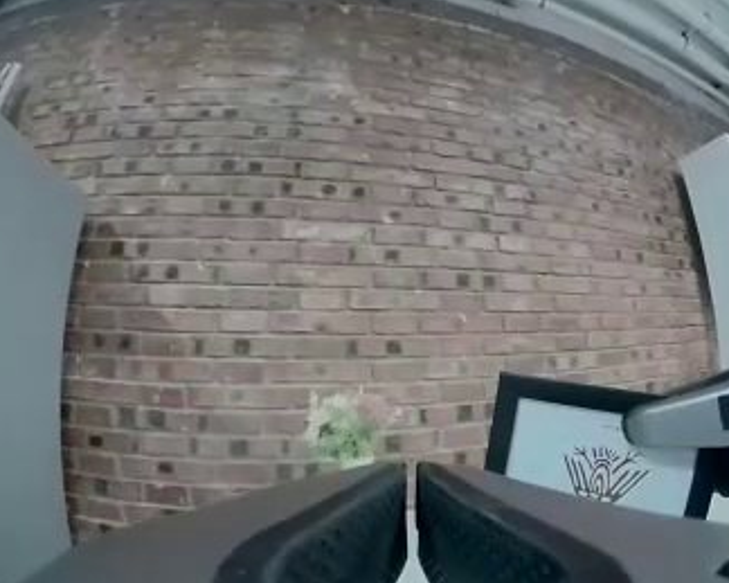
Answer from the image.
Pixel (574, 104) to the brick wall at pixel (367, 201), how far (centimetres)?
105.6 cm
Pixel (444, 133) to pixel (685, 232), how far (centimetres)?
120.5 cm
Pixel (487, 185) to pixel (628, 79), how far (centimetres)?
132.0 cm
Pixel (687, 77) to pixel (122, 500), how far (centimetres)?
308.3 cm
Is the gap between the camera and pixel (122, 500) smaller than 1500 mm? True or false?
true
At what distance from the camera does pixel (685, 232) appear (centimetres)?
112.8 cm
